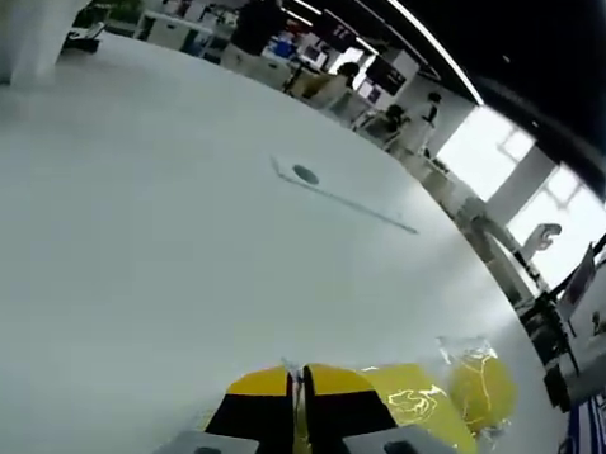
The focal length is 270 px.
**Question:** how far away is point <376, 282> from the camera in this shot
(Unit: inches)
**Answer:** Roughly 10.4 in

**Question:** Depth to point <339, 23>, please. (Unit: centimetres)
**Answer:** Roughly 256.2 cm

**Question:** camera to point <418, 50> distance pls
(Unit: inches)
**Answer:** Roughly 179.4 in

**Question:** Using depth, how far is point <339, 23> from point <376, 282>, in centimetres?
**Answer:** Roughly 345.2 cm

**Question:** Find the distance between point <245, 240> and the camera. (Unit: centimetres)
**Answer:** Roughly 20.2 cm

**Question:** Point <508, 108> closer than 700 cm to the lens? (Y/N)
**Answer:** Y

